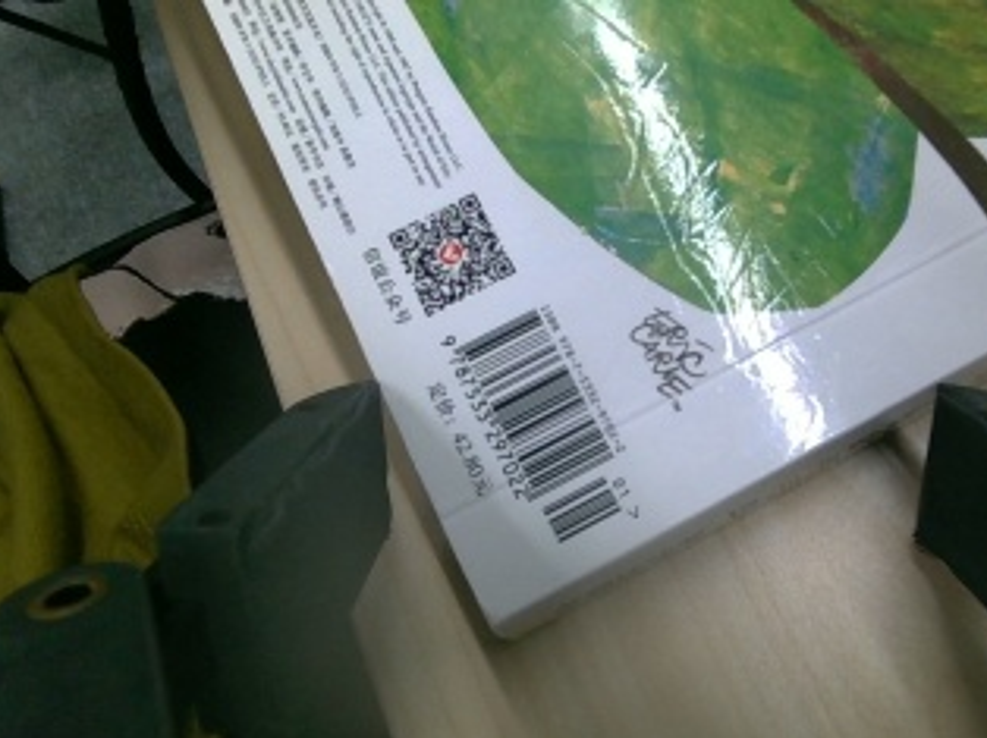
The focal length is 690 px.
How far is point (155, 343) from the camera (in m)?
0.205
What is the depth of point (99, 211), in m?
1.226
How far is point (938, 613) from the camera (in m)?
0.098
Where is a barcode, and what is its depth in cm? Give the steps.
Pixel: (545, 422)
Opposite edges: (497, 328), (573, 480)
Span in pixels = √((573 - 497)² + (480 - 328)²) = 170 px
Real span ≈ 2.2 cm
Depth = focal length · real span / span in pixels = 690 · 2.2 / 170 = 8.9 cm
